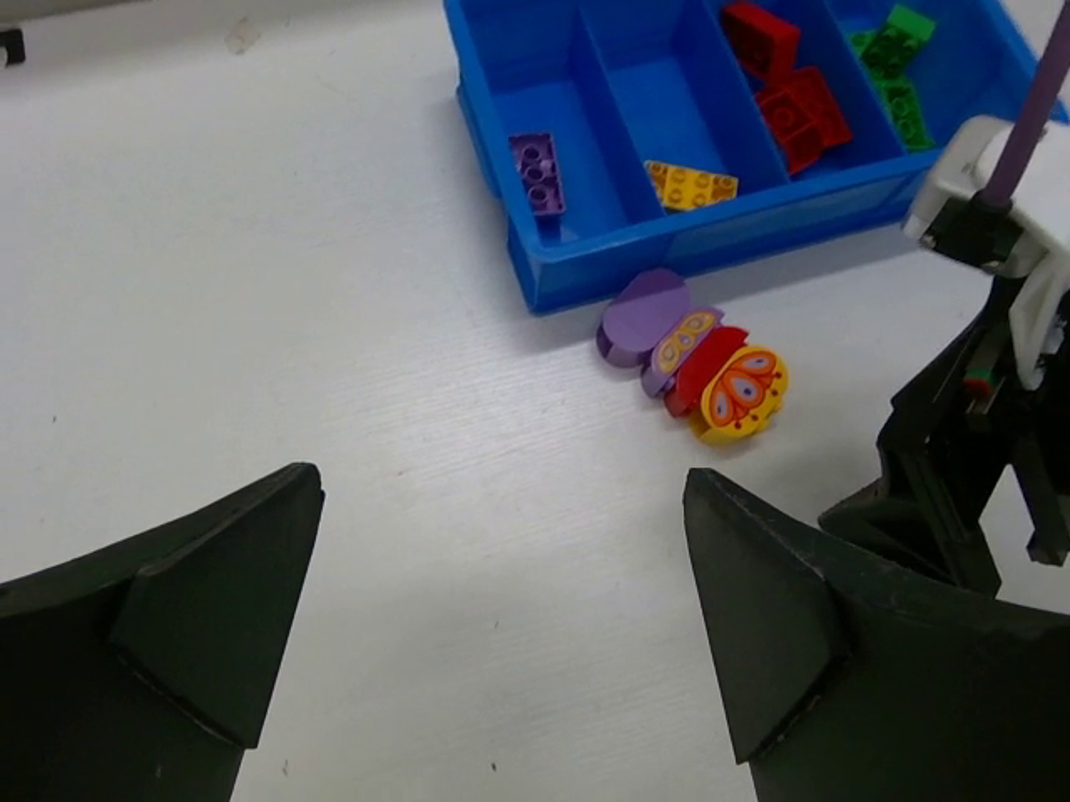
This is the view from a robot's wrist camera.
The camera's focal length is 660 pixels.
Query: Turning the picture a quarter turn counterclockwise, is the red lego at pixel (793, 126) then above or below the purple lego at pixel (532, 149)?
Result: above
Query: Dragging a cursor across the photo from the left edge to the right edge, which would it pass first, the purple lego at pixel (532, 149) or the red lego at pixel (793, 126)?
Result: the purple lego
